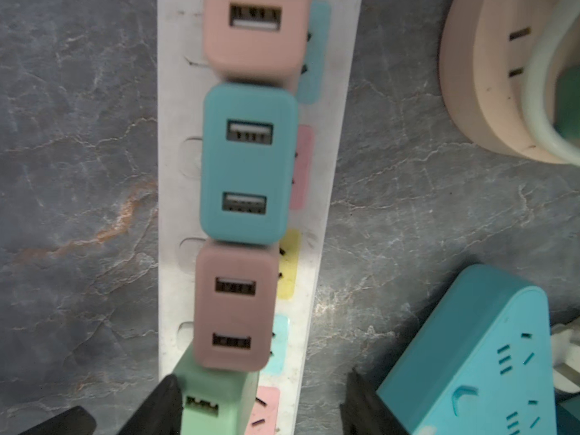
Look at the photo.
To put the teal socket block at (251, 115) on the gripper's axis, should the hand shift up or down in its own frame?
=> Move the gripper up.
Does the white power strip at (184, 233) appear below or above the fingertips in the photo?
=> In the photo, the white power strip at (184, 233) is above the fingertips.
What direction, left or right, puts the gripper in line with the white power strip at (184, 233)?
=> Left.
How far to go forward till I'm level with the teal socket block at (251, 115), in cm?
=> Approximately 2.6 cm.
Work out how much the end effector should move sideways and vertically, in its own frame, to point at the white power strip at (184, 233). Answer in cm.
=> Go 4.0 cm left and 2.3 cm up.
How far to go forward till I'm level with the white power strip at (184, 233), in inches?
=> Around 2.6 in to go.
